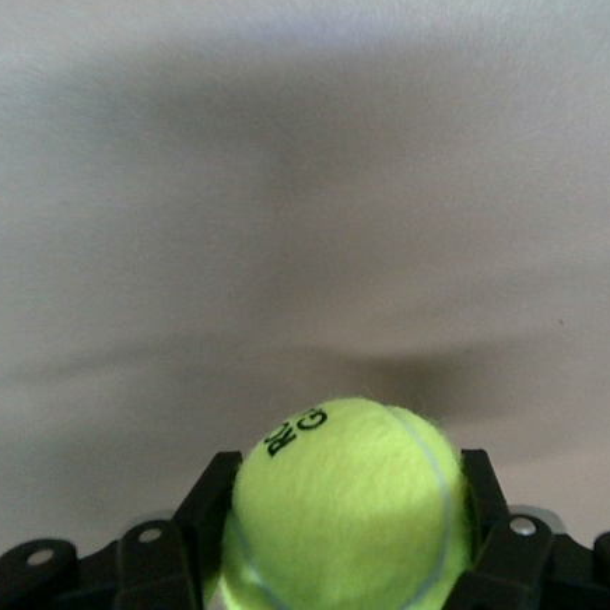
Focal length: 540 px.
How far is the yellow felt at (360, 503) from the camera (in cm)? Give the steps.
Physical size ≈ 5.7 cm
Opposite edges: (231, 503), (466, 503)
Size in pixels = 466 − 231 = 235 px
Distance = focal length × physical size ÷ size in pixels = 540 × 5.7 ÷ 235 = 13.1 cm
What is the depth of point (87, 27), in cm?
14.5
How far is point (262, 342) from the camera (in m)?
0.18
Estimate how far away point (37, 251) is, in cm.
17.2
